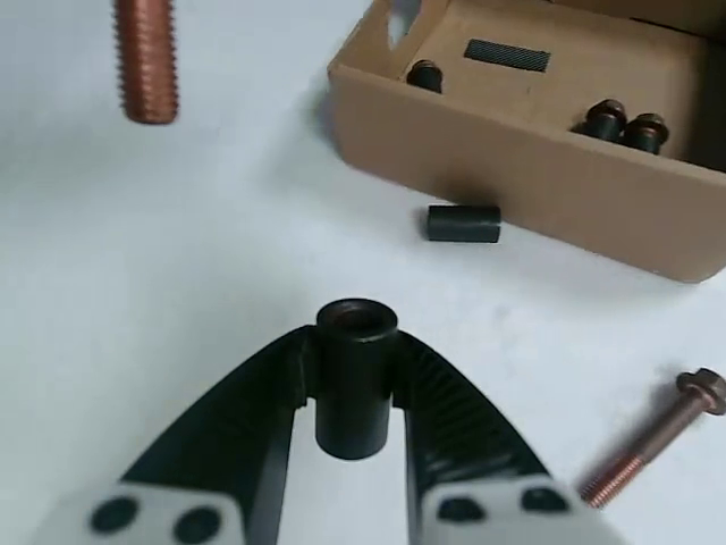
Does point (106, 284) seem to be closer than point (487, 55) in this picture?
Yes

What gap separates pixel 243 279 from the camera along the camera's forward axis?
249mm

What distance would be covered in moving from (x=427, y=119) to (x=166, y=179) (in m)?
0.152

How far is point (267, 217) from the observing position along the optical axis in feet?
0.878

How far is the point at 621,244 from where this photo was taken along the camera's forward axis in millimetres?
234

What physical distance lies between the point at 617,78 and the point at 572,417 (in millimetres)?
204

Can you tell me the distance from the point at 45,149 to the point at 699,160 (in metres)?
0.362

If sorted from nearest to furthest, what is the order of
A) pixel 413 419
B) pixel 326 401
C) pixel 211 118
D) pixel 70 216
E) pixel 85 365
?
pixel 413 419, pixel 326 401, pixel 85 365, pixel 70 216, pixel 211 118

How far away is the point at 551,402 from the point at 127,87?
19.1cm

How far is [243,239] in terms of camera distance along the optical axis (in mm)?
262

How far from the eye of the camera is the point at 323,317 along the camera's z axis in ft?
0.431

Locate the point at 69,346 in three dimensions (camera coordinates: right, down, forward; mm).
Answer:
(-140, 34, 236)

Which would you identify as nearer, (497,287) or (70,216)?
(497,287)

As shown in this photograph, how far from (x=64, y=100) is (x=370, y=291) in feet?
0.782

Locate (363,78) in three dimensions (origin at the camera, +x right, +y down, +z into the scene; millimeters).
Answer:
(-4, -83, 220)

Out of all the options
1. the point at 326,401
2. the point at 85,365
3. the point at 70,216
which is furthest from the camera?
the point at 70,216

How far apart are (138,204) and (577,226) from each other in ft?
0.736

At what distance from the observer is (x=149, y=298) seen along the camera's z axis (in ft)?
0.810

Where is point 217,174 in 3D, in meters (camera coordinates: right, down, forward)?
(-0.086, -0.054, 0.284)

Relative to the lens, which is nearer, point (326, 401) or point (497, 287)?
point (326, 401)

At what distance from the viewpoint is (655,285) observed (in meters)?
0.236

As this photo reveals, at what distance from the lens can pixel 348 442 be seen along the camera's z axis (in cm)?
13.4

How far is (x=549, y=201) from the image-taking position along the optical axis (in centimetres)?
23.1
